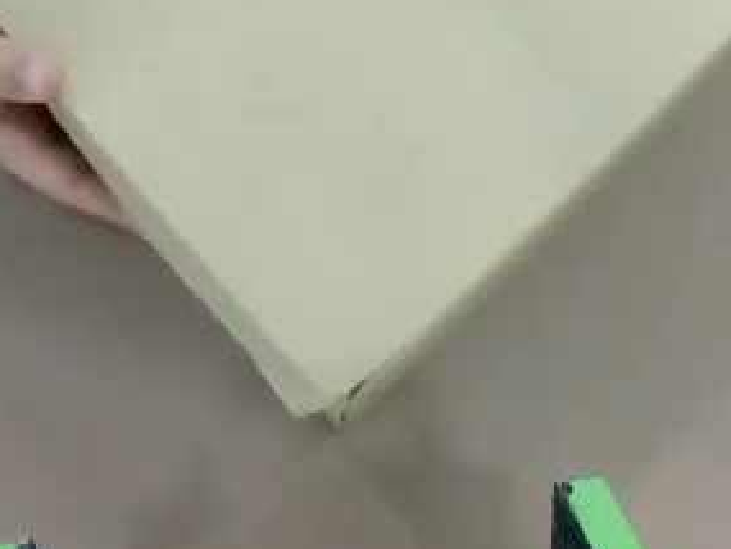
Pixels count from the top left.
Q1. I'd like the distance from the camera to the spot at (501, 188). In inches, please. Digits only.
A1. 12.6

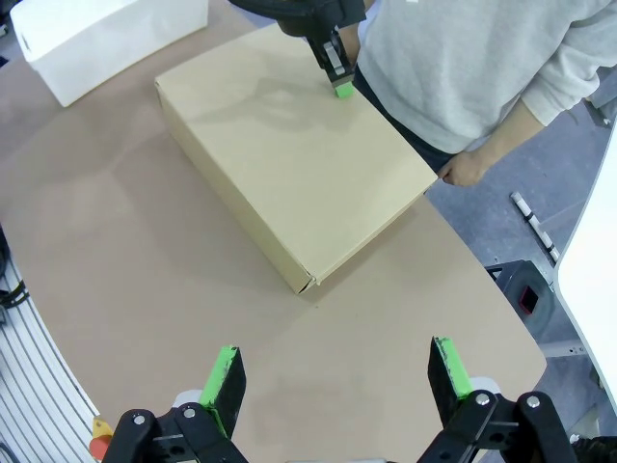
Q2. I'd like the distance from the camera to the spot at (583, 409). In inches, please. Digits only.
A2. 53.9

